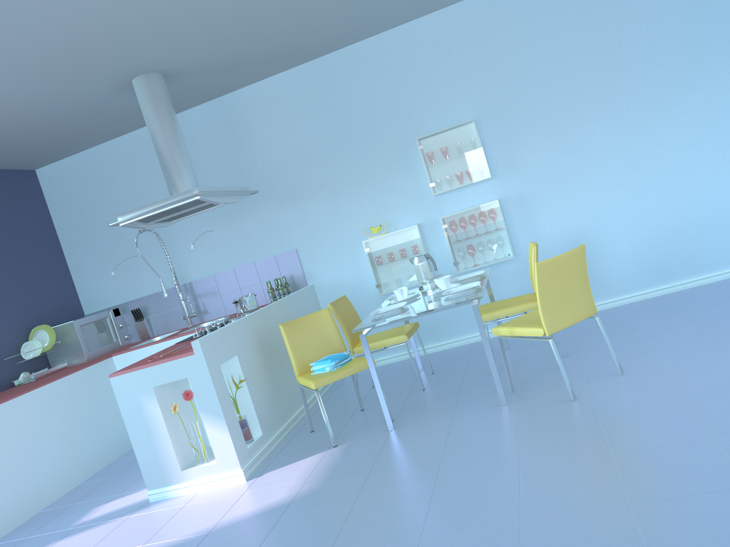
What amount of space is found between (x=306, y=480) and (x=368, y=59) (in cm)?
322

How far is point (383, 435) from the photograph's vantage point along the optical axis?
11.2 feet

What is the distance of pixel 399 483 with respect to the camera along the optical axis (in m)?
2.74

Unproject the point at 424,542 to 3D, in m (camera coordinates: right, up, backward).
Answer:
(0.21, -0.93, -2.18)

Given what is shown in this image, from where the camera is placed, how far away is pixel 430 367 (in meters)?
4.40

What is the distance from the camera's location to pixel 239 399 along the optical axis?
12.2 feet

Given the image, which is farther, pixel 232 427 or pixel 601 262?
pixel 601 262

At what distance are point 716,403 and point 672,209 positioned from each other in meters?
2.35

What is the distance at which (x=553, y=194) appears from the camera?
471 cm

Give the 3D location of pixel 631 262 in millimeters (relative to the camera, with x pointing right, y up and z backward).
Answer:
(1957, 81, -4647)

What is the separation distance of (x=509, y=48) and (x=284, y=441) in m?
3.20

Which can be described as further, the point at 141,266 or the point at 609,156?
the point at 141,266

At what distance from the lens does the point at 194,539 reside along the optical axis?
9.25ft

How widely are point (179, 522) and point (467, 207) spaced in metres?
3.00

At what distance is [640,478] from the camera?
2.15 meters

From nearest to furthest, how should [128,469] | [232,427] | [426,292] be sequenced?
1. [232,427]
2. [426,292]
3. [128,469]

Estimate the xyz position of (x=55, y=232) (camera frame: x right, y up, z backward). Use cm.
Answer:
(-280, 37, -572)

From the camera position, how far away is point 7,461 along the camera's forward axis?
3.90 metres

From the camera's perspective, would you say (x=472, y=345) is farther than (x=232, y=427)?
Yes

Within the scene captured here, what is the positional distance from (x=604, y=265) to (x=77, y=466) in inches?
159

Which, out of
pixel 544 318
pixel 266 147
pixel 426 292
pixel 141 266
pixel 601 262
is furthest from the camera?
pixel 141 266

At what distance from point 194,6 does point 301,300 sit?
2263mm

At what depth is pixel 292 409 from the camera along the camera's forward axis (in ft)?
13.7
